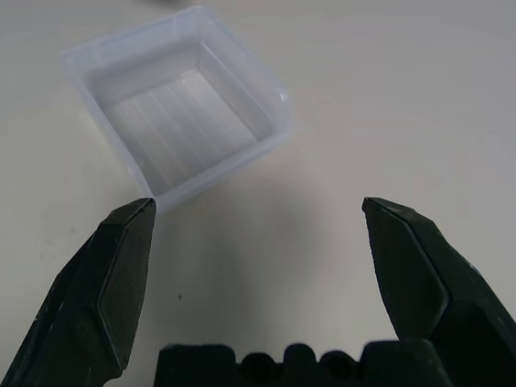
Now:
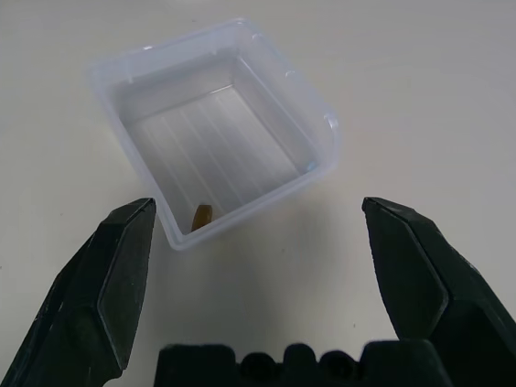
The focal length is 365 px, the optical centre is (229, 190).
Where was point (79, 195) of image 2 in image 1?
[64, 173]
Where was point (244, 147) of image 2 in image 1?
[209, 122]
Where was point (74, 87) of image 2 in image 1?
[53, 79]
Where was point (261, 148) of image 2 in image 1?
[223, 122]
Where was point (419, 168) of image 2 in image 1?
[364, 132]
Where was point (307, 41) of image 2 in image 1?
[265, 25]
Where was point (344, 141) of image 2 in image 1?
[298, 112]
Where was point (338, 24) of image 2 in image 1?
[293, 7]
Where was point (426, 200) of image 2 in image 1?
[370, 159]
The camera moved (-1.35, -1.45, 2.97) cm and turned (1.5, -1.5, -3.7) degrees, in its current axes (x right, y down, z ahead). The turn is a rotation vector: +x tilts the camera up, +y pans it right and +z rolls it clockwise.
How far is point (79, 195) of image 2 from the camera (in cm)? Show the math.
Same point in image 1: (64, 173)
Lens distortion: small
With the camera's turn undone = (64, 173) rotated by (-1.5, 1.5, 3.7) degrees = (77, 173)
Disparity in y = 173 - 195 = -22 px
Pixels from centre = 173 - 190 = -17 px
Depth = (focal length * move down - pixels from centre * move ahead) / disparity = (365 * (-1.45) - (-17) * 2.97) / (-22) = (-529.25 - (-50.49)) / (-22) = -478.76 / (-22) = 21.8 cm
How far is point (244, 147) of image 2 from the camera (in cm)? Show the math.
Same point in image 1: (209, 122)
Lens distortion: small
With the camera's turn undone = (209, 122) rotated by (-1.5, 1.5, 3.7) degrees = (223, 131)
Disparity in x = 223 - 244 = -21 px
Pixels from centre = 223 - 229 = -6 px
Depth = (focal length * move right - pixels from centre * move ahead) / disparity = (365 * (-1.35) - (-6) * 2.97) / (-21) = (-492.75 - (-17.82)) / (-21) = -474.93 / (-21) = 22.6 cm
